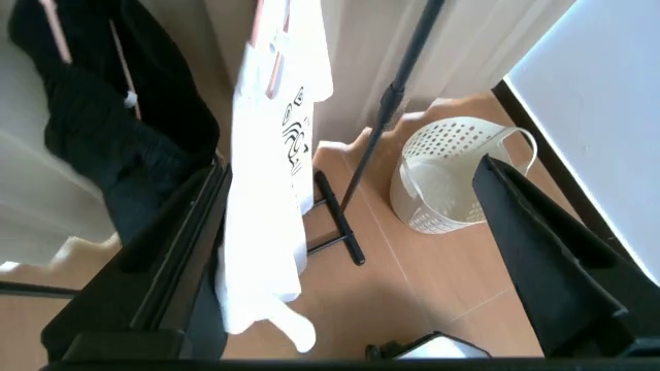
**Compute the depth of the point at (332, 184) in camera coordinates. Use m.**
1.39

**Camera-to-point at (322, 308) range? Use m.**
1.21

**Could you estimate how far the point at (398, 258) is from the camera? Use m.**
1.29

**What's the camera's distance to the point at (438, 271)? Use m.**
1.28

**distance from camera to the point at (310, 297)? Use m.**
1.22

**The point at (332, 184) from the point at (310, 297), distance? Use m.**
0.45

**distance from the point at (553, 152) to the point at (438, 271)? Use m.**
0.71

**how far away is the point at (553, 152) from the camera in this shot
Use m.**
1.38

